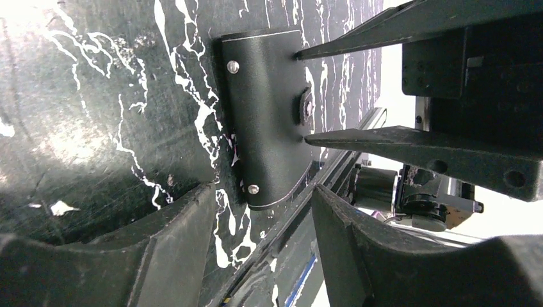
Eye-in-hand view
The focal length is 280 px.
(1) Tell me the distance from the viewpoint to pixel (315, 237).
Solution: 32.3 cm
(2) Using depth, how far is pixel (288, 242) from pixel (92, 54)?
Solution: 22.1 cm
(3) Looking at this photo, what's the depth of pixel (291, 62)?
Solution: 17.5 cm
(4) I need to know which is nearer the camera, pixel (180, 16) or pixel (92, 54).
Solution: pixel (92, 54)
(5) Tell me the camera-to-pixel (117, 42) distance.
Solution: 10.1 cm
